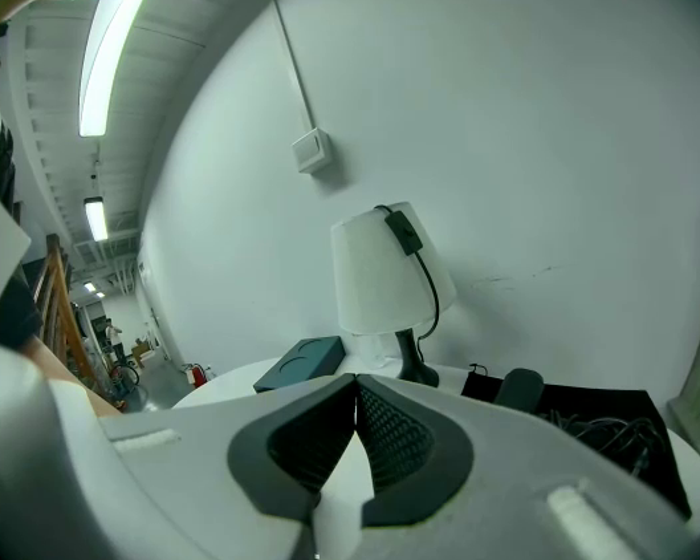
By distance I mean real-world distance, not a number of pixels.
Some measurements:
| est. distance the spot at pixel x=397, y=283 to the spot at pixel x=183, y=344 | 266.5 cm |
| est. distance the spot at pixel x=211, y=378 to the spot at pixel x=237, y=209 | 178.0 cm |
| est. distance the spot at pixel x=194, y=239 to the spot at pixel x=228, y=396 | 90.6 cm |
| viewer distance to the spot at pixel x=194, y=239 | 99.0 cm |
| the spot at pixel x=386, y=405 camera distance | 7.9 cm |
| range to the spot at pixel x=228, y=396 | 54.9 cm |
